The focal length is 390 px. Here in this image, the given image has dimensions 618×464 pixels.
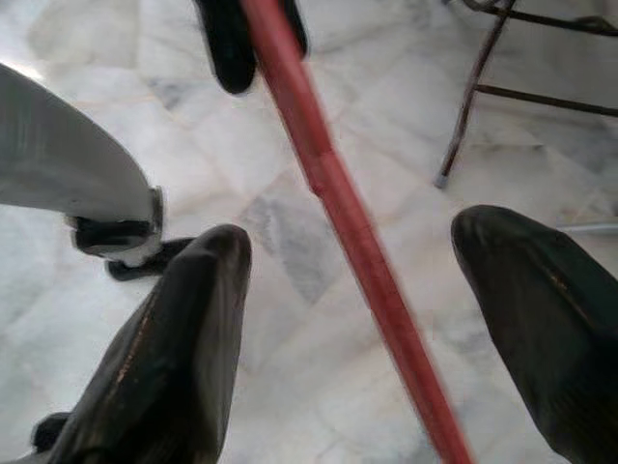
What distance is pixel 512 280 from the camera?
0.07 meters

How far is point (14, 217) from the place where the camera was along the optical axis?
77.4 cm

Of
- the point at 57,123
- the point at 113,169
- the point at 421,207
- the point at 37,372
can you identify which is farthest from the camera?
the point at 421,207

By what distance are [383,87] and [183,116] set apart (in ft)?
1.64

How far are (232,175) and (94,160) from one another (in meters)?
0.55

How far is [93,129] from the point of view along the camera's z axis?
1.068 ft

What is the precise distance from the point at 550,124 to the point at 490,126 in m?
0.18

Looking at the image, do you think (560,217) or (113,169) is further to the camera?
(560,217)

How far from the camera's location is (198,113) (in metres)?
0.91

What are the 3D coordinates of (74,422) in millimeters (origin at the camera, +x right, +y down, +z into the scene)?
(-32, 26, 53)

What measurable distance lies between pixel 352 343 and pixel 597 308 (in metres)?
0.74

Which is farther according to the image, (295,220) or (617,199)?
(617,199)

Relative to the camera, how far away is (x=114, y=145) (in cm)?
35.9

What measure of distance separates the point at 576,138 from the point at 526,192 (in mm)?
247

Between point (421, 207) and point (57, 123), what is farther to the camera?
point (421, 207)

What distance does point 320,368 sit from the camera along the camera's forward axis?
740 mm

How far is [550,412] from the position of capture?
6.6 centimetres

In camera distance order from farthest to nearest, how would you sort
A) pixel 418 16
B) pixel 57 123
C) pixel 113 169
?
1. pixel 418 16
2. pixel 113 169
3. pixel 57 123

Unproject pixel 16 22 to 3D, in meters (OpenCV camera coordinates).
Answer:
(-0.700, -0.493, 0.935)

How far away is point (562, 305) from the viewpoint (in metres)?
0.06

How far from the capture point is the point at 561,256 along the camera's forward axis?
0.224ft

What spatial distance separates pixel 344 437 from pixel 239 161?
1.955 feet

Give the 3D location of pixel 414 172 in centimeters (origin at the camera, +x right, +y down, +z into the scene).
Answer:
(24.8, -13.2, 92.1)
